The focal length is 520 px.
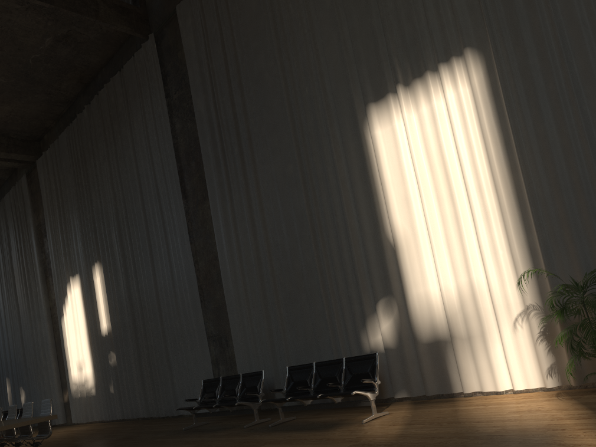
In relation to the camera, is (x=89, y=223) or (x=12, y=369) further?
(x=12, y=369)

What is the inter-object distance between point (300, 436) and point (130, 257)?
27.3 feet

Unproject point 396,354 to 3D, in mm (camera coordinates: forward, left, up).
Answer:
(7483, -1463, -1923)

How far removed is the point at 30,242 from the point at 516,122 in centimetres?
1648

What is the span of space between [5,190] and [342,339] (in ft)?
56.4

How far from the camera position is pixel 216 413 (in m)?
8.77

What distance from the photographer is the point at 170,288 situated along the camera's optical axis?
38.5 ft

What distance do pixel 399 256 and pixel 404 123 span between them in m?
1.87

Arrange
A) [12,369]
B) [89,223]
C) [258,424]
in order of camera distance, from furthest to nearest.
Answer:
[12,369] → [89,223] → [258,424]

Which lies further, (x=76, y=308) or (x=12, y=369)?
(x=12, y=369)

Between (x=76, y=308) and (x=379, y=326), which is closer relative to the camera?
(x=379, y=326)

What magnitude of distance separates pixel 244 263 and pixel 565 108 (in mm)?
5990

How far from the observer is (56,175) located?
1627 cm

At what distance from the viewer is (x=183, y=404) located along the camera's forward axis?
11.2 m

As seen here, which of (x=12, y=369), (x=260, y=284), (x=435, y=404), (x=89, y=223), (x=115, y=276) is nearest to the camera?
(x=435, y=404)

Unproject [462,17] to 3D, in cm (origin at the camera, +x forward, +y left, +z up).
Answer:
(708, -211, 262)

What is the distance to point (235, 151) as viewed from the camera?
10.2m

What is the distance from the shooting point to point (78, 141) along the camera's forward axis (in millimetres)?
15169

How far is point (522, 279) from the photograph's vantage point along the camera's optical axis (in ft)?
20.5

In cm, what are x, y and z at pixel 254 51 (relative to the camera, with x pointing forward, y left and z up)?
(995, 80, 311)

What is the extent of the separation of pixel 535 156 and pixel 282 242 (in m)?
4.41

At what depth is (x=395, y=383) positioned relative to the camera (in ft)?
24.3

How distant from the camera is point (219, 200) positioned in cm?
1052
